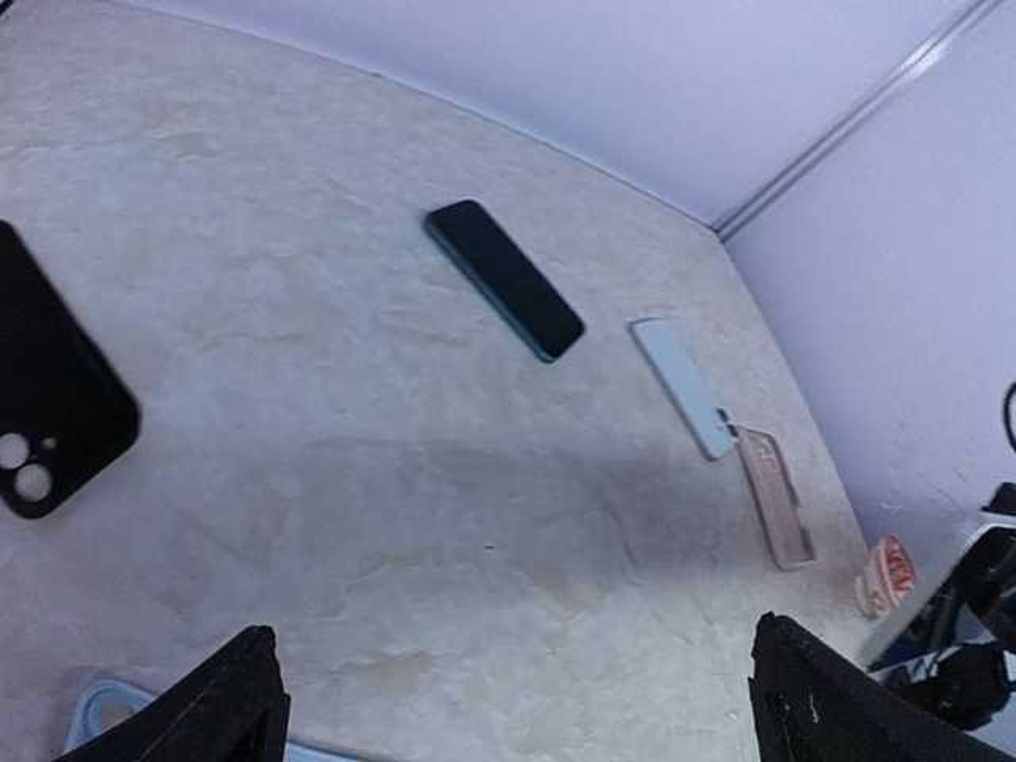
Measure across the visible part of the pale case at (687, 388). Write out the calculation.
Actual size ≈ 14.9 cm
Edges: (645, 319), (726, 453)
Size in the image = sqrt((726 - 645)^2 + (453 - 319)^2) = 157 px
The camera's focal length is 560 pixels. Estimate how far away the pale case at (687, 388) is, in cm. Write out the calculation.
Distance from the camera = focal length * actual size / size in the image = 560 * 14.9 / 157 = 53.1 cm
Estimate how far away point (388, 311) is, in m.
0.344
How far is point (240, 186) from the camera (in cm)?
32.2
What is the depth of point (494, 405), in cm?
35.6
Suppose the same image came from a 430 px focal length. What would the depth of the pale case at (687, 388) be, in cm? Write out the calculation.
Distance from the camera = focal length * actual size / size in the image = 430 * 14.9 / 157 = 40.8 cm
